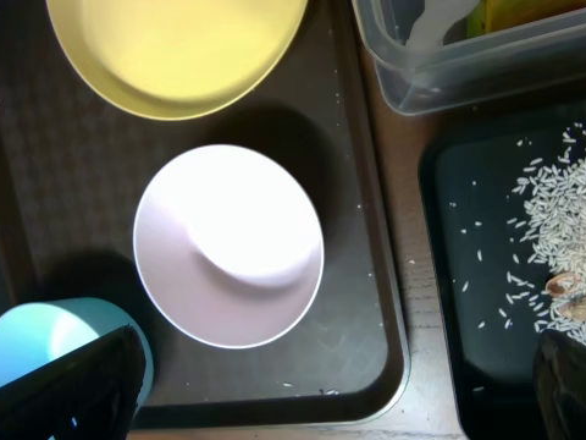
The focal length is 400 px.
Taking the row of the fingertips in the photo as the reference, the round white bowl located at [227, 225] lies above it.
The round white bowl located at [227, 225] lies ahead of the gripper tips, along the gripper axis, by 17.5cm.
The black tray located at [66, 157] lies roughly 29.7cm from the fingertips.
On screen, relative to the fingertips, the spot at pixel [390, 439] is lower.
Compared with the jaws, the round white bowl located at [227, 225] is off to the left.
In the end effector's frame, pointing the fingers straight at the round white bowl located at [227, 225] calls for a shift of 7.4cm left and 4.7cm down.
